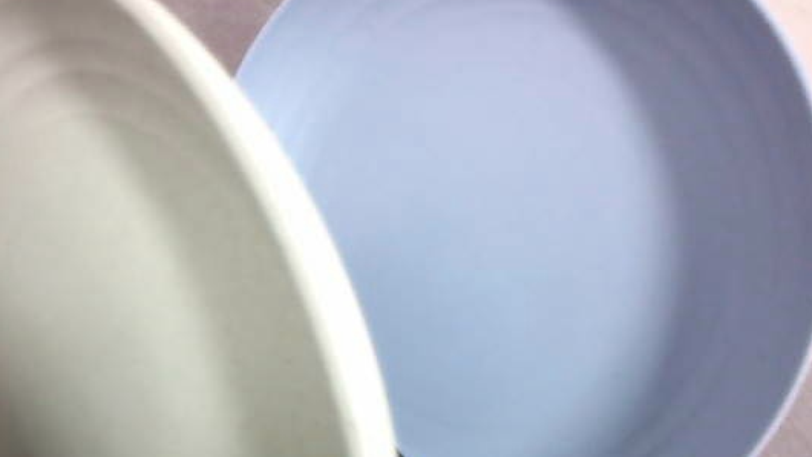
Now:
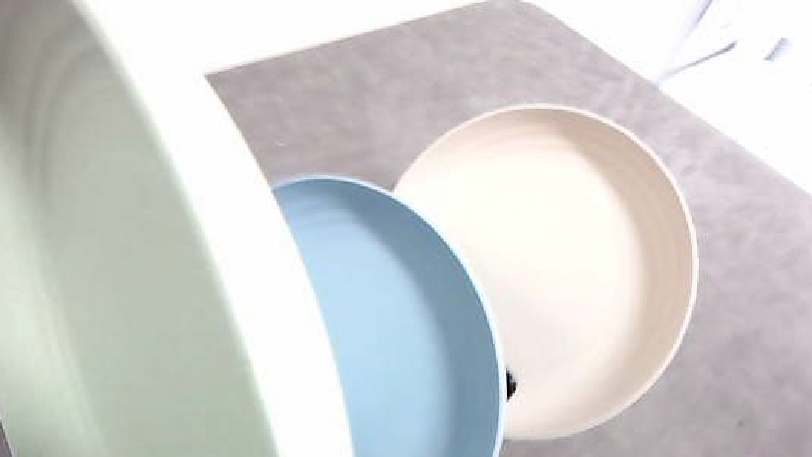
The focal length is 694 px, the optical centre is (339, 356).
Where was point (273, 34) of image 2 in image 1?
out of view
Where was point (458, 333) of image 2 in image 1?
[724, 188]
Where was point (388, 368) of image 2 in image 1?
[560, 246]
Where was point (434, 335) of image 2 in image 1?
[663, 191]
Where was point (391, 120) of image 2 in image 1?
out of view
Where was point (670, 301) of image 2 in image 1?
out of view
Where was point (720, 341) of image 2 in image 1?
out of view
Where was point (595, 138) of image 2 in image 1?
out of view
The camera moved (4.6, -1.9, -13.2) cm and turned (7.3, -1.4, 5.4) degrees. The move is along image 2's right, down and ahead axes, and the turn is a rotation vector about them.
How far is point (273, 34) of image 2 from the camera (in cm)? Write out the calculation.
Match in image 1: out of view, so can't triangulate
Depth ~ 69.1 cm
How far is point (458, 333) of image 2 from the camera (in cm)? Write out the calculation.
Match in image 1: (724, 188)
Lens distortion: small
Without the rotation = (724, 188) rotated by (-7.3, 1.4, -5.4) degrees = (723, 242)
Parallax in x = 723 - 458 = 265 px
Pixels from centre = 723 - 339 = 384 px
Depth = (focal length * move right - pixels from centre * move ahead) / parallax = (694 * 4.6 - 384 * (-13.2)) / 265 = (3192.4 - (-5068.8)) / 265 = 8261.2 / 265 = 31.2 cm
